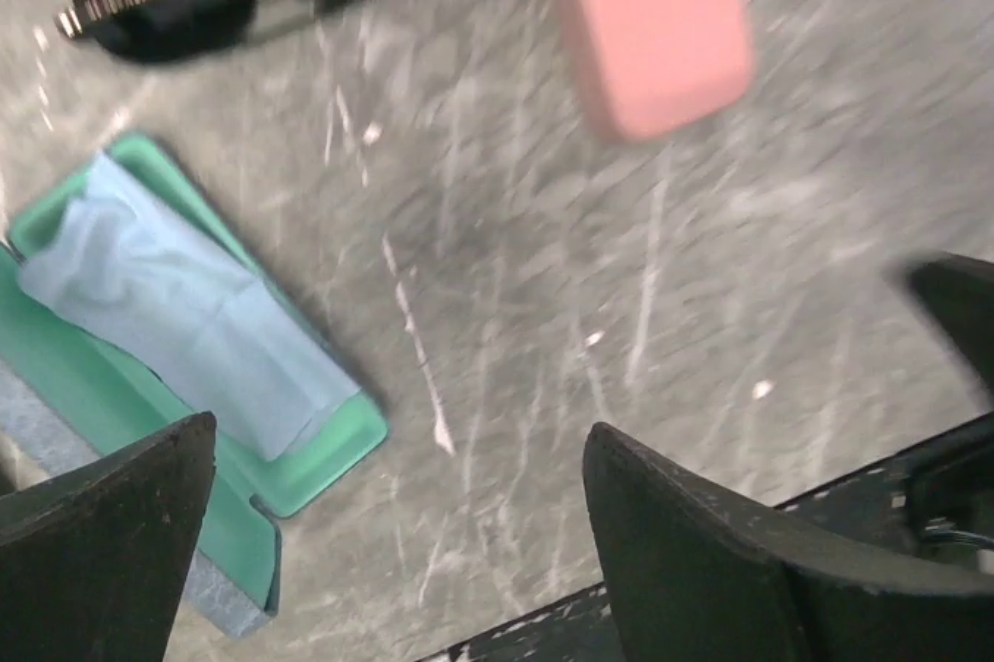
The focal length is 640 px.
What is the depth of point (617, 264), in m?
0.306
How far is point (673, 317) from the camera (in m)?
0.319
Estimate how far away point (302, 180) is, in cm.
26.6
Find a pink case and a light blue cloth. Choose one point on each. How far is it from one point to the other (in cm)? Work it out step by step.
Pink case: at (660, 51), depth ≈ 25.7 cm
Light blue cloth: at (134, 277), depth ≈ 24.6 cm
Offset across the image ≈ 23.0 cm
Depth offset = 25.7 - 24.6 = 1.1 cm
Total distance = sqrt(offset across the image^2 + depth offset^2) = sqrt(23.0^2 + 1.1^2) = 23.0 cm
